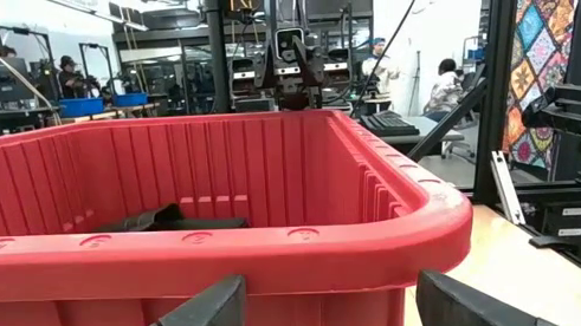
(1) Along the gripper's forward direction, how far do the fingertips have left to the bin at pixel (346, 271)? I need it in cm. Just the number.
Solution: 1.4
